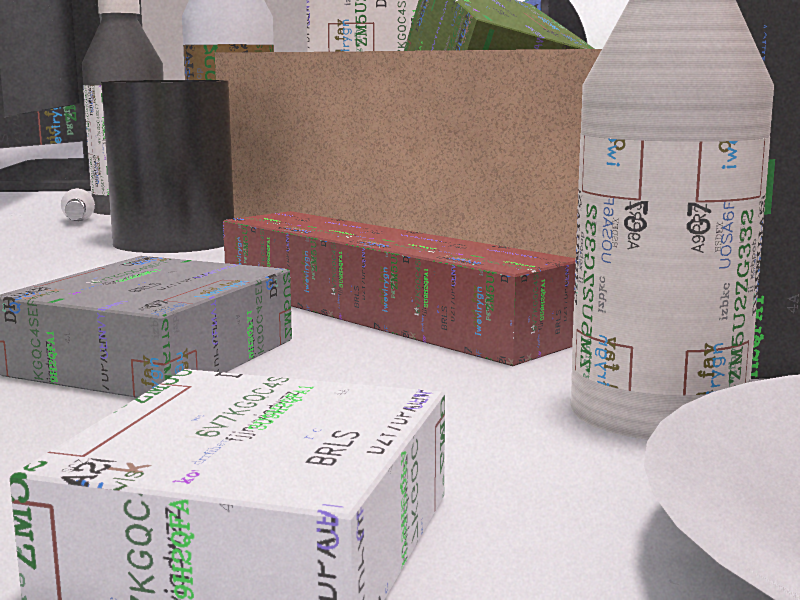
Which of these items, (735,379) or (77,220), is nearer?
(735,379)

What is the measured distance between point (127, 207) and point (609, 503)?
428 mm

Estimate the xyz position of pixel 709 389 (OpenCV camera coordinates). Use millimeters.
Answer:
(95, 27, 308)

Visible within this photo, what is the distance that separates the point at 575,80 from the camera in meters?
0.542

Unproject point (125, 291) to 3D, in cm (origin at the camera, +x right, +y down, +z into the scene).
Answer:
(-10.3, -0.3, 37.6)

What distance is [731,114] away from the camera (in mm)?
289

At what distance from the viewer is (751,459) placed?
0.262 meters

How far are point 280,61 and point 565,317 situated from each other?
34.1 centimetres

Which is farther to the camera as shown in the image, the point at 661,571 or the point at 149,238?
the point at 149,238

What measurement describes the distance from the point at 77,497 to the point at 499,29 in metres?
0.495

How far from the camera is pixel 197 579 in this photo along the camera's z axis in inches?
8.06

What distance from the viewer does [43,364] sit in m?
0.366

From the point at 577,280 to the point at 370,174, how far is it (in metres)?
0.329

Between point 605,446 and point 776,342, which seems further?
point 776,342

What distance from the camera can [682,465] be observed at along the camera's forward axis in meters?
0.241

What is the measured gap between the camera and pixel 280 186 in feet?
2.254

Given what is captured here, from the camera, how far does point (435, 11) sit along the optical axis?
0.727m
